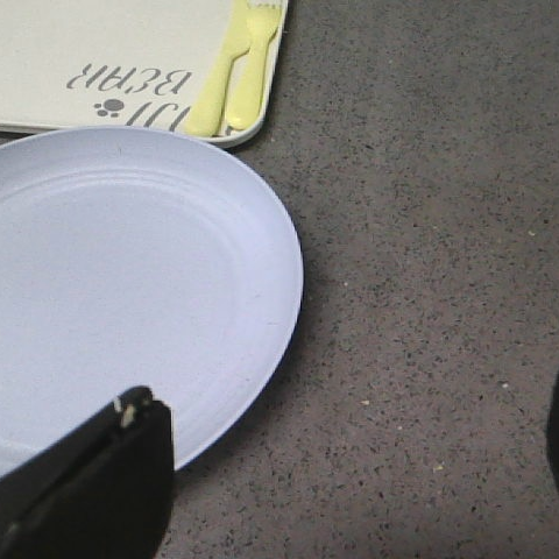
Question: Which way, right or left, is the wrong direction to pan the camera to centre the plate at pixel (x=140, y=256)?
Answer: right

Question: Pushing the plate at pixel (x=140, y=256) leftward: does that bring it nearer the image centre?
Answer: no

